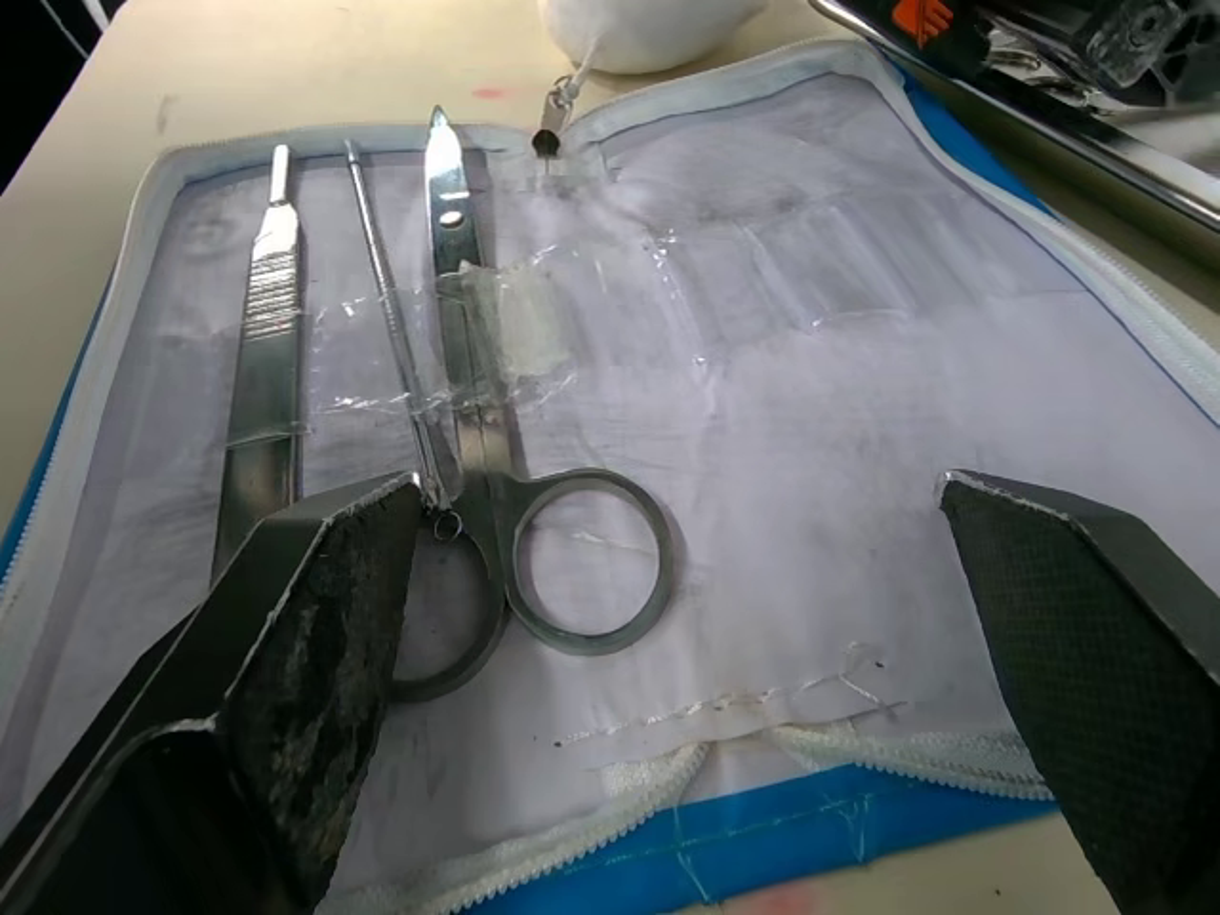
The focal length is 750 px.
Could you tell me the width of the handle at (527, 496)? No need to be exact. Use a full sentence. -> Measured across, the handle at (527, 496) comes to 2 cm.
